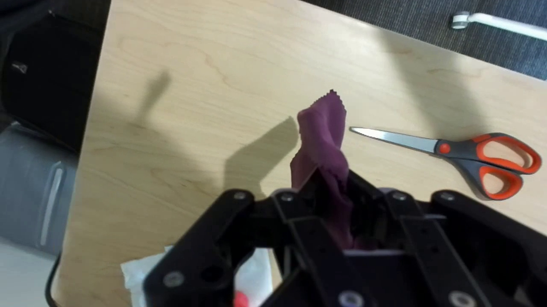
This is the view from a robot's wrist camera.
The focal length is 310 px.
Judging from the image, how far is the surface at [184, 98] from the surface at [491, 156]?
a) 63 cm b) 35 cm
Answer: b)
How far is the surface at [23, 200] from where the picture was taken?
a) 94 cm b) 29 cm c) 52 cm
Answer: a)
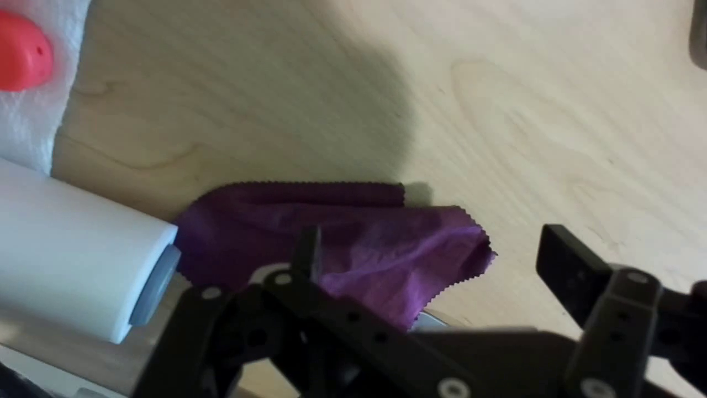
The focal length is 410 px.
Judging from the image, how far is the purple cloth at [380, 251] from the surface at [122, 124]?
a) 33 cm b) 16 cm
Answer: b)
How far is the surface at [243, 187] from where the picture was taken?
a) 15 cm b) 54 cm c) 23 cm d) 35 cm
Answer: c)
